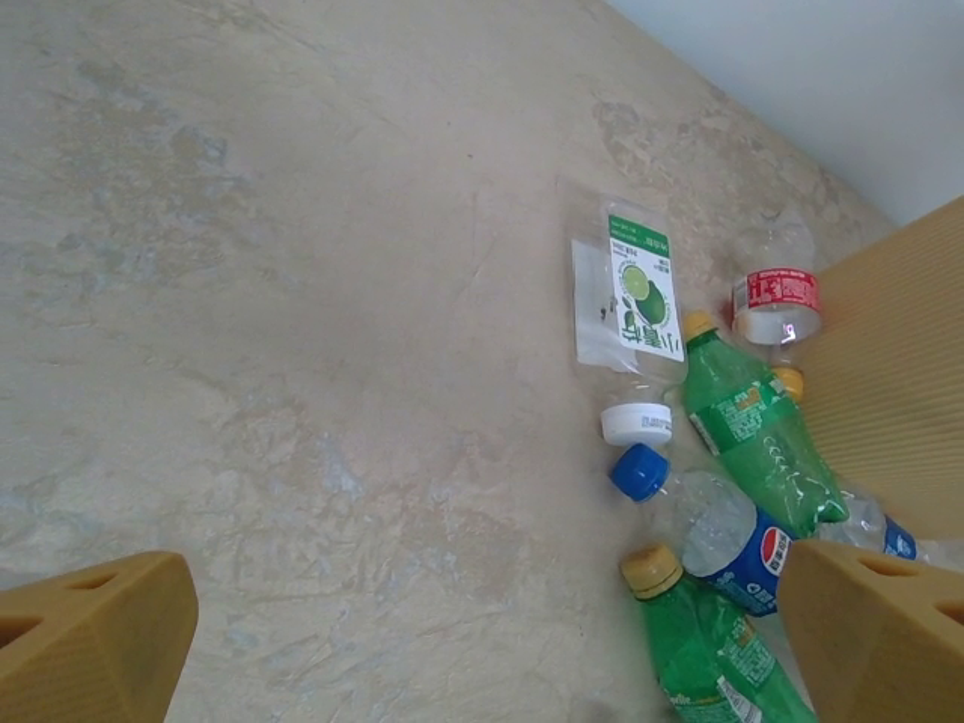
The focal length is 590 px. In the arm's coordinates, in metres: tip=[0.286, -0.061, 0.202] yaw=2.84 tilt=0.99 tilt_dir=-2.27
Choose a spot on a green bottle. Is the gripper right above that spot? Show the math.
Green bottle: pixel (717, 674)
Going straight down, the gripper lands at: (248, 598)
Gap right in the picture ≈ 0.232 m
Gap up in the picture ≈ -0.033 m
Picture right, in the arm's axes = (cos(yaw), sin(yaw)) = (cos(2.84), sin(2.84)) = (-0.955, 0.297)
Picture up, in the arm's axes = (-sin(yaw), cos(yaw)) = (-0.297, -0.955)
Move = gap right * picture right + gap up * picture up = 0.232 * (-0.955, 0.297) + (-0.033) * (-0.297, -0.955) = (-0.212, 0.100) m
Target = tip + move = (0.286, -0.061) + (-0.212, 0.100) = (0.074, 0.039) m
Length of the move = sqrt((-0.212)^2 + 0.100^2) = 0.234 m
Lined up (within 0.02 m)? 0.234 >= 0.02, so no
